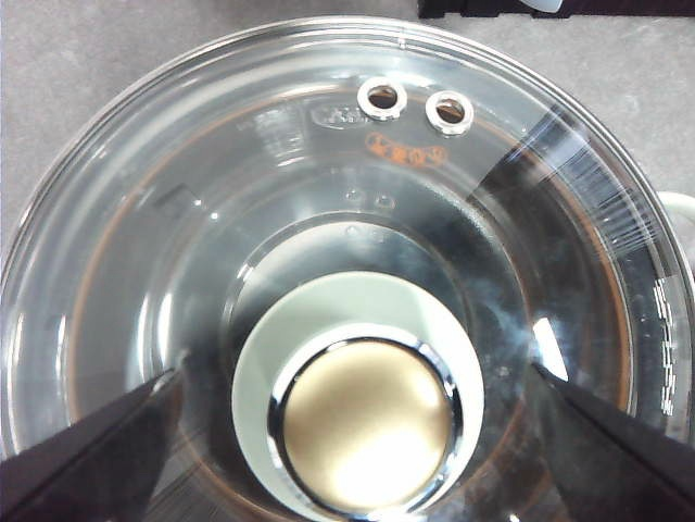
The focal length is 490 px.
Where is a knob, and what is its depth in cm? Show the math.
Location: (365, 425)
Edge pixels: (287, 460), (445, 392)
Apparent span = sqrt((445 - 287)^2 + (460 - 392)^2) = 172 px
Real span: about 3.9 cm
Depth = focal length * real span / apparent span = 490 * 3.9 / 172 = 11.1 cm
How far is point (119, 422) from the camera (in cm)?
9.5
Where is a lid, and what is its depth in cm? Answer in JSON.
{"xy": [326, 218], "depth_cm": 26.7}
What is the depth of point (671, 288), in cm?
17.9
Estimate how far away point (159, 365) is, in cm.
23.4
